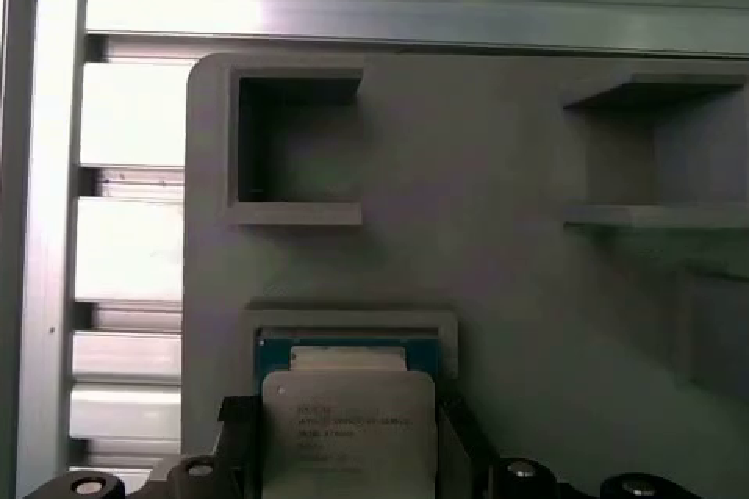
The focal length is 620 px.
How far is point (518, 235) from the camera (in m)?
0.178
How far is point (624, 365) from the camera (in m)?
0.177
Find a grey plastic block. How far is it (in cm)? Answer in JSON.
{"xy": [679, 155], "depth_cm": 16.6}
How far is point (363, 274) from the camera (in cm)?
17.7
